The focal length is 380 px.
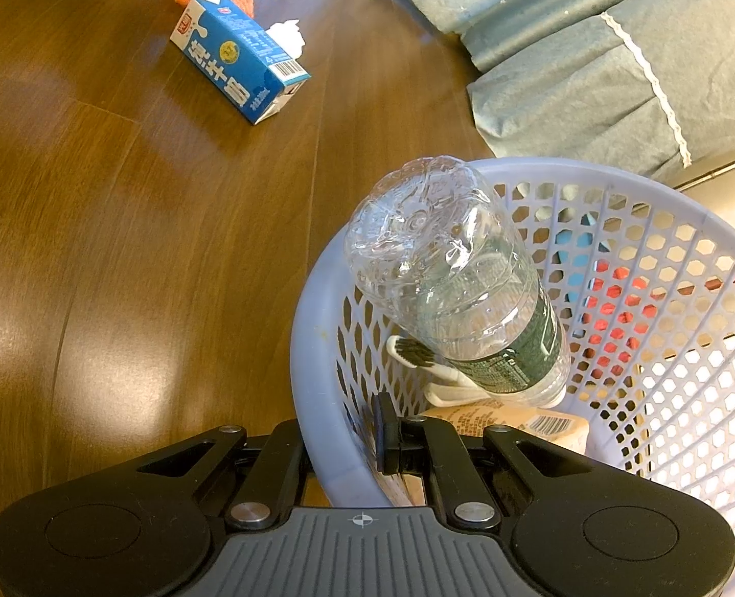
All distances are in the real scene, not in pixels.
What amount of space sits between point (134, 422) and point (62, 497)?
0.133m

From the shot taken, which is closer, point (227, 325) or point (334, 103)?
point (227, 325)

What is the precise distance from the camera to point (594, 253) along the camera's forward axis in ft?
0.678

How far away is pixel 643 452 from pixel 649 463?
0.033 ft

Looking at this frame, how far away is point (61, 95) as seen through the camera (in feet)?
0.555

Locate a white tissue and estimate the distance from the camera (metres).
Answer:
(289, 35), 0.300 metres

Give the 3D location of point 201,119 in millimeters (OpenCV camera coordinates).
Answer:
(-122, -135, 247)

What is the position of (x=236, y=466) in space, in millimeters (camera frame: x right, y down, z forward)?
(-29, 37, 75)

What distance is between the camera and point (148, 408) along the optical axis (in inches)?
6.64

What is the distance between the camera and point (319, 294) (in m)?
0.123

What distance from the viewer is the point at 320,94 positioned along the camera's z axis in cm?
35.8

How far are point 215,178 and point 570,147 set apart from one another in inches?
26.34

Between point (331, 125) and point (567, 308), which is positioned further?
point (331, 125)

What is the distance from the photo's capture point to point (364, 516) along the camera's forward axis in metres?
0.055

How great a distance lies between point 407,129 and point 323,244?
25.5cm

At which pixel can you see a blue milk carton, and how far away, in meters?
(236, 66), 0.246 meters

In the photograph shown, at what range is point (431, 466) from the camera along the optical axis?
2.93 inches

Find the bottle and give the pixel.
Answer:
(454, 283)

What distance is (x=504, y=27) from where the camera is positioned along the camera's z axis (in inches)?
28.38

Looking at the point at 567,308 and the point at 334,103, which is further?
the point at 334,103
